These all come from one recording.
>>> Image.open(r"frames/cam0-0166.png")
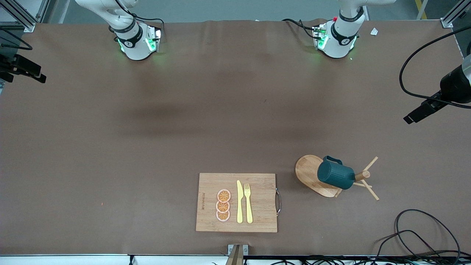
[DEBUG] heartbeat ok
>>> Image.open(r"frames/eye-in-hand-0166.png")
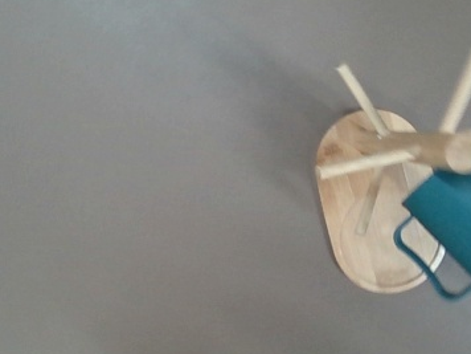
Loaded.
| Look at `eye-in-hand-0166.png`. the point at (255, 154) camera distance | 598mm |
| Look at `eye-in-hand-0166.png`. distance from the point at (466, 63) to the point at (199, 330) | 443mm |
